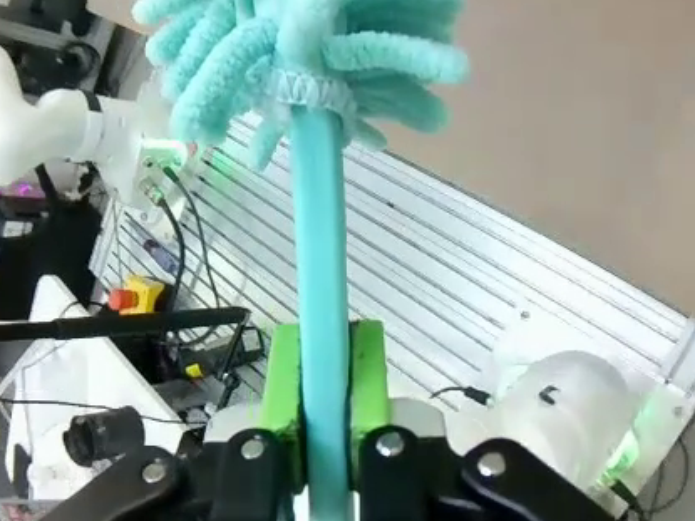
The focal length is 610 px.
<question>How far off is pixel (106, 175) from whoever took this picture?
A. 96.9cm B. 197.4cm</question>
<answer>A.</answer>
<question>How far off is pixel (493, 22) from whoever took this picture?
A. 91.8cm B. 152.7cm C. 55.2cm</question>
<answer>C.</answer>
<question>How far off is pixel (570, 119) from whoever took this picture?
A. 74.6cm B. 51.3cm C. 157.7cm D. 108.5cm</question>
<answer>B.</answer>
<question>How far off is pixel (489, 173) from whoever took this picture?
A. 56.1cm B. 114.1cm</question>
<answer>A.</answer>
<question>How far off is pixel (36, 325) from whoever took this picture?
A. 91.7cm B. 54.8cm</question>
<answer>B.</answer>
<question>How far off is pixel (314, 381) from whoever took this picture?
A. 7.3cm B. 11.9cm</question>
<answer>B.</answer>
